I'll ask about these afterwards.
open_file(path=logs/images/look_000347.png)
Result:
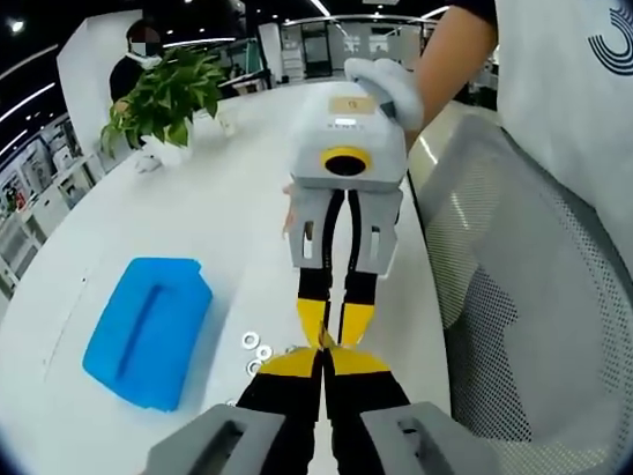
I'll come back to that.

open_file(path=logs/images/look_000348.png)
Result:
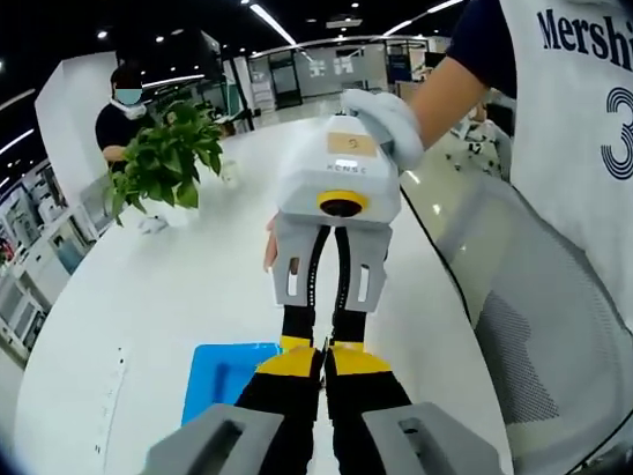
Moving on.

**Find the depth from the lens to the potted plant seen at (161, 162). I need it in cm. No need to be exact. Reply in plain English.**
47 cm.

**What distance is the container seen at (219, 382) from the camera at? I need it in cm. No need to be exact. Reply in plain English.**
The camera is 28 cm from the container seen at (219, 382).

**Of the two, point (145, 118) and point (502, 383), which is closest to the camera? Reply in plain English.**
Point (502, 383).

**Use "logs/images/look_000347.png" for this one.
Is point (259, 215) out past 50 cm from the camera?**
nope

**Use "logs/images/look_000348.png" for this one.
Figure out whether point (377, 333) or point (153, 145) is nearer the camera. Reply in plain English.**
Point (377, 333) is the nearer one.

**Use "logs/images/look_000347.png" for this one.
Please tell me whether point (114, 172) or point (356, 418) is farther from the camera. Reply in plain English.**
Point (114, 172) is more distant.

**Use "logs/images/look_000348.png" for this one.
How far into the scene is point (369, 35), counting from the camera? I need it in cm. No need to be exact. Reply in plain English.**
Its depth is about 446 cm.

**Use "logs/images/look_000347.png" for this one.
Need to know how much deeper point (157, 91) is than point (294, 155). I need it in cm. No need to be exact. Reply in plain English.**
I'd say 30 cm.

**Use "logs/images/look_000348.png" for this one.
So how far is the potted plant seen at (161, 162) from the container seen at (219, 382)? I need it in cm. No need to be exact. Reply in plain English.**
I'd say 48 cm.

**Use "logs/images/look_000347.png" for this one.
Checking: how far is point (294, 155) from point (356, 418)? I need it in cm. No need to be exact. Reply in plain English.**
13 cm

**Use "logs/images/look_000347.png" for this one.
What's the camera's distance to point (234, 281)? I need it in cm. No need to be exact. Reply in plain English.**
Point (234, 281) sits about 29 cm away.

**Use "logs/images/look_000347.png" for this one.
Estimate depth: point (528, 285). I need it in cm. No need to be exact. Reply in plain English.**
Depth: 17 cm.

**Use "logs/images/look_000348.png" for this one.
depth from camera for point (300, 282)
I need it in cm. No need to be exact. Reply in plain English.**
17 cm, roughly.

